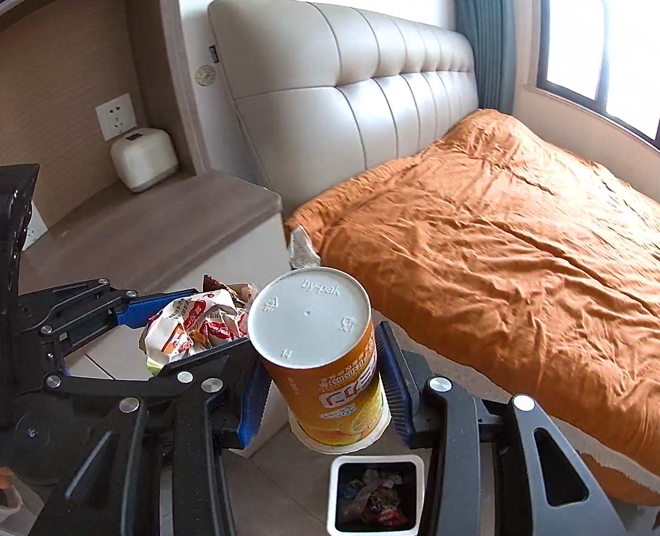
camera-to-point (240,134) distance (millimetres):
627
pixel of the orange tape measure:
orange tape measure not visible
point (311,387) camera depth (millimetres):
83
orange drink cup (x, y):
(327,375)
